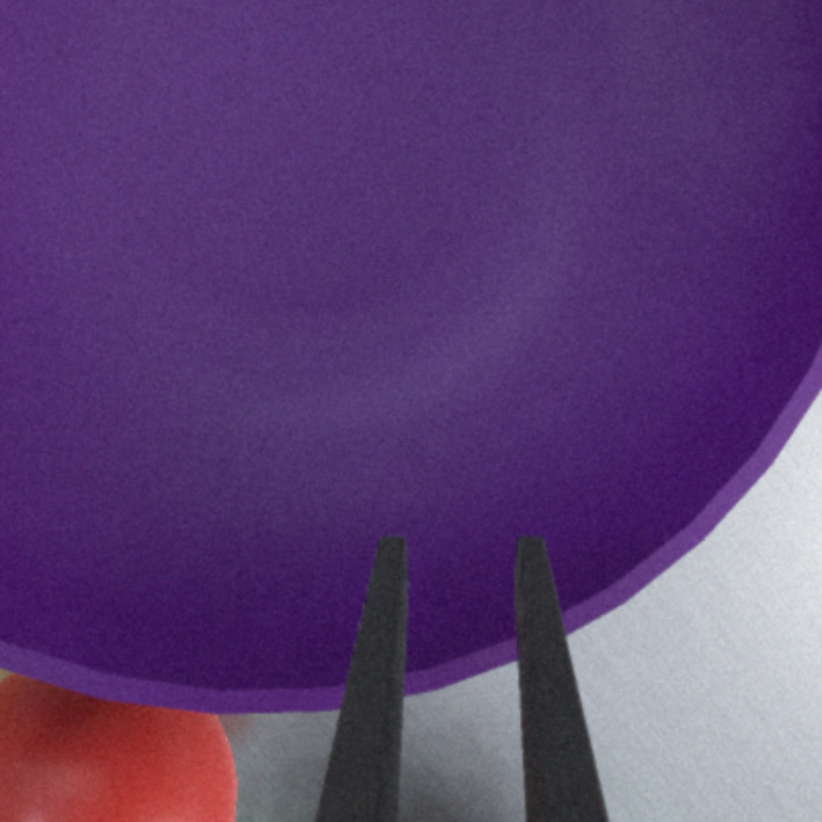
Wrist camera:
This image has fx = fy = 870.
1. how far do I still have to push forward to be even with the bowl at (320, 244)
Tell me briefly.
Roughly 0.054m ahead of the tips.
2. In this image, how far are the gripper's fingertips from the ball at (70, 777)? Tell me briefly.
I'd put it at 0.055m.
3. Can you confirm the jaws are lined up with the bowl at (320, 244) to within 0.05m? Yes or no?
Yes.
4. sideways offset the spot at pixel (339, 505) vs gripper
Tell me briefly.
Approximately 0.018m to the left.
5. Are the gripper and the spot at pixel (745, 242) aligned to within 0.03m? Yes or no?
No.
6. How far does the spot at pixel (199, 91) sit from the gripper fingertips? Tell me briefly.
The fingertips are 0.080m from the spot at pixel (199, 91).
